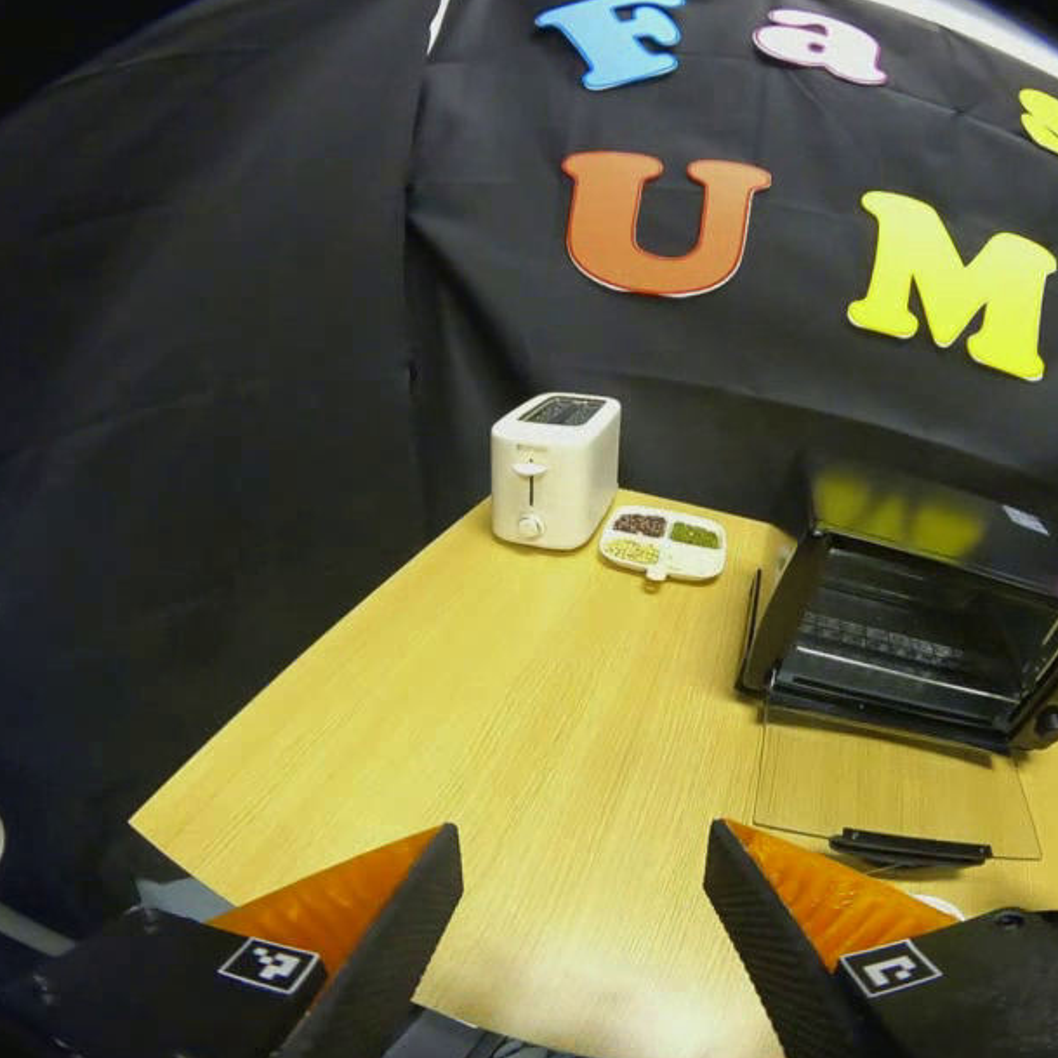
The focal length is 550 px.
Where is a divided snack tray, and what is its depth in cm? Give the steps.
Pixel: (666, 544)
Edge pixels: (599, 535), (726, 557)
Size in pixels = √((726 − 599)² + (557 − 535)²) = 129 px
Physical size ≈ 15.0 cm
Depth = focal length × physical size ÷ size in pixels = 550 × 15.0 ÷ 129 = 64.0 cm
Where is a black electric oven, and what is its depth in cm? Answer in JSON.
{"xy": [916, 633], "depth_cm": 46.3}
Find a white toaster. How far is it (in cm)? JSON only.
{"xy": [555, 468], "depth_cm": 55.0}
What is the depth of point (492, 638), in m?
0.49
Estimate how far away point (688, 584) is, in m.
0.60
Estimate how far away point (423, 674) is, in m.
0.44
